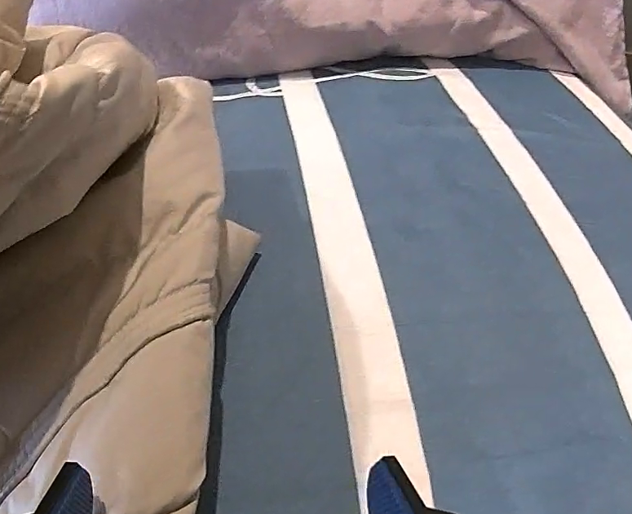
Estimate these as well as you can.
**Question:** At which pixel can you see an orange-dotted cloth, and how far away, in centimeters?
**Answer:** Not in this picture

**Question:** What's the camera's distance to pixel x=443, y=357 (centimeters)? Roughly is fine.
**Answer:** 21 cm

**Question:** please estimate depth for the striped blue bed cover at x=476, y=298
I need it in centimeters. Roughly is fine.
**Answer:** 23 cm

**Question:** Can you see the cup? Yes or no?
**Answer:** No

